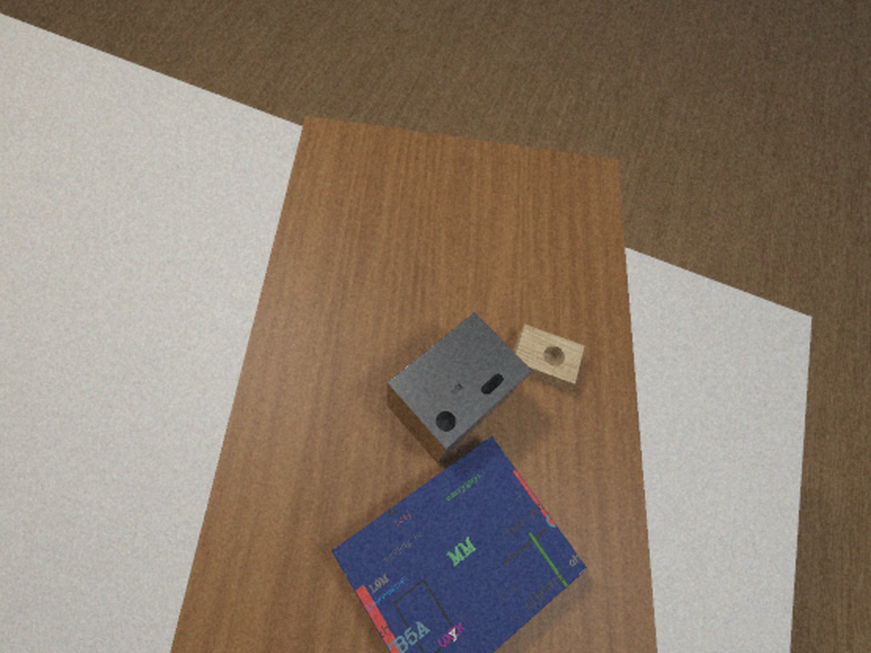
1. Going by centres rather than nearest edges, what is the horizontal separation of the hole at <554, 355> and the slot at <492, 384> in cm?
9 cm
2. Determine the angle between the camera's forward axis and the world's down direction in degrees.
24°
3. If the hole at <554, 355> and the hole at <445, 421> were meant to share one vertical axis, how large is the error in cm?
14 cm
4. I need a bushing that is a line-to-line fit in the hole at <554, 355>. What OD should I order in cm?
2 cm
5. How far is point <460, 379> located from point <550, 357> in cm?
13 cm
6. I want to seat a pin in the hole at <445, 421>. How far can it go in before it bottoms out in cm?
3 cm
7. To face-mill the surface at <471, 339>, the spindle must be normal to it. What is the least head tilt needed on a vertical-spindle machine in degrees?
0°
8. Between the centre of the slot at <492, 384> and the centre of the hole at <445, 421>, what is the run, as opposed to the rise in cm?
5 cm
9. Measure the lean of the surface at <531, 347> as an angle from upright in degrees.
90°
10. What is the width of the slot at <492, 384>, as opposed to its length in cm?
1 cm
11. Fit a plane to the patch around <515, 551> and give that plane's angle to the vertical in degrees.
90°
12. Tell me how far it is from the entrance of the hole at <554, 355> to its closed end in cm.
2 cm
